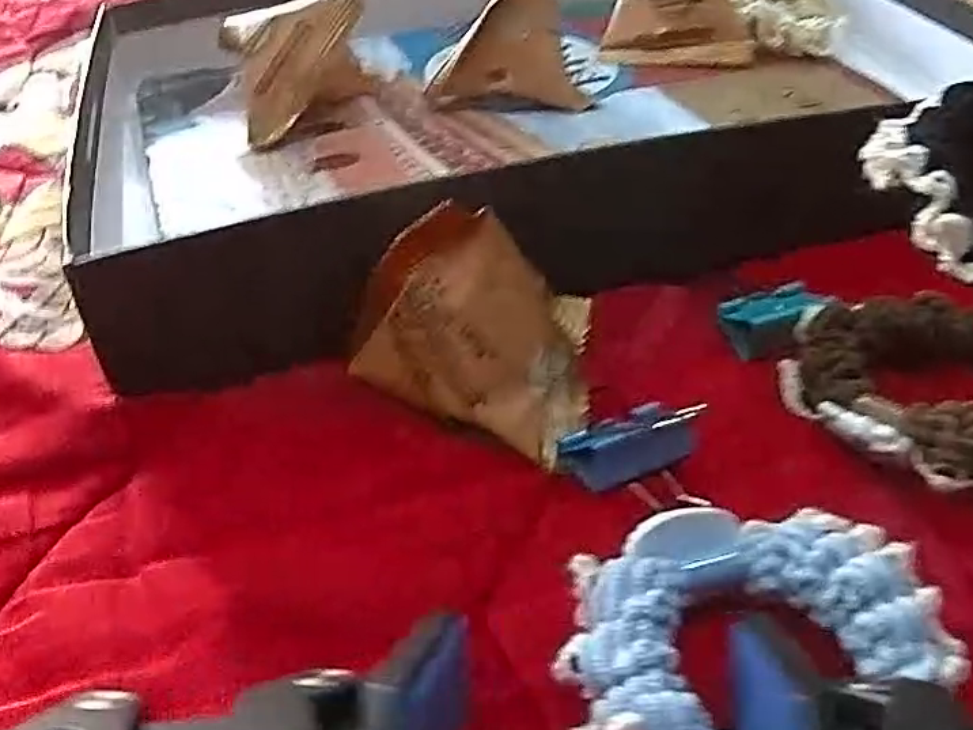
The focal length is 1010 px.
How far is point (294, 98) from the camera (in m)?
0.314
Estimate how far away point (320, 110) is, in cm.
34.0
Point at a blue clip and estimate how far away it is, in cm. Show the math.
Pixel: (625, 449)
Endpoints: (563, 472), (696, 423)
Size in pixels = √((696 - 563)² + (472 - 423)²) = 142 px
Real size ≈ 3.0 cm
Depth = focal length × real size / size in pixels = 1010 × 3.0 / 142 = 21.3 cm
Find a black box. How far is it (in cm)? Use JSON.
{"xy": [343, 292], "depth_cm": 23.1}
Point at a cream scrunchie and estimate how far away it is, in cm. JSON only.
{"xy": [782, 4], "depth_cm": 41.6}
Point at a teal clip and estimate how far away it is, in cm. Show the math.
Pixel: (761, 324)
Endpoints: (723, 334), (818, 312)
Size in pixels = √((818 - 723)² + (334 - 312)²) = 98 px
Real size ≈ 2.4 cm
Depth = focal length × real size / size in pixels = 1010 × 2.4 / 98 = 24.7 cm
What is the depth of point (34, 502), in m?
0.198
